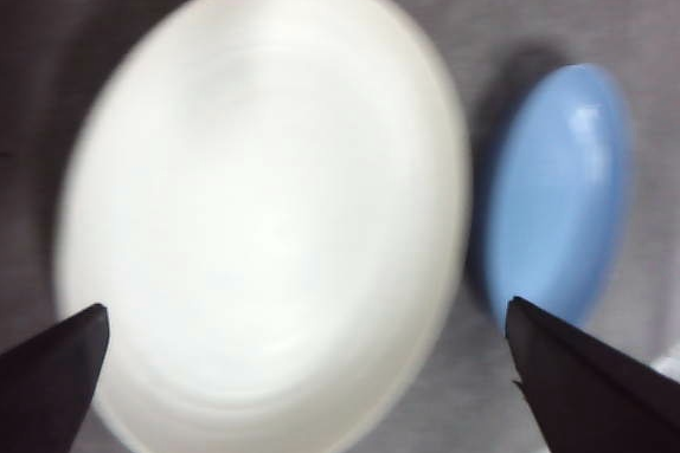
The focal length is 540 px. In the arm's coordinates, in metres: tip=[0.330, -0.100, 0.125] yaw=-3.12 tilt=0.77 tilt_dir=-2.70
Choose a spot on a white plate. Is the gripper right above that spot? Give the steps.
White plate: pixel (262, 215)
Going straight down, the gripper lands at: (134, 253)
Gap right in the image ≈ 0.057 m
Gap up in the image ≈ 0.009 m
Image right, in the arm's axes = (cos(yaw), sin(yaw)) = (cos(-3.12), sin(-3.12)) = (-1.000, -0.022)
Image up, in the arm's axes = (-sin(yaw), cos(yaw)) = (0.022, -1.000)
Move = gap right × image right + gap up × image up = 0.057 × (-1.000, -0.022) + 0.009 × (0.022, -1.000) = (-0.057, -0.010) m
Goal = tip + move = (0.330, -0.100) + (-0.057, -0.010) = (0.273, -0.110) m
Length of the move = √((-0.057)² + (-0.010)²) = 0.058 m
Lined up (within 0.02 m)? 0.058 ≥ 0.02, so no
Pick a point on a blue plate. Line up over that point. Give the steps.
Blue plate: pixel (552, 215)
Going straight down, the gripper lands at: (134, 253)
Gap right in the image ≈ 0.321 m
Gap up in the image ≈ -0.015 m (as if seen from straight overhead; perspective puts the point's pixel above the landing spot)
Image right, in the arm's axes = (cos(yaw), sin(yaw)) = (cos(-3.12), sin(-3.12)) = (-1.000, -0.022)
Image up, in the arm's axes = (-sin(yaw), cos(yaw)) = (0.022, -1.000)
Move = gap right × image right + gap up × image up = 0.321 × (-1.000, -0.022) + (-0.015) × (0.022, -1.000) = (-0.321, 0.008) m
Goal = tip + move = (0.330, -0.100) + (-0.321, 0.008) = (0.009, -0.092) m
Length of the move = √((-0.321)² + 0.008²) = 0.321 m
Lined up already (within 0.02 m)? 0.321 ≥ 0.02, so no
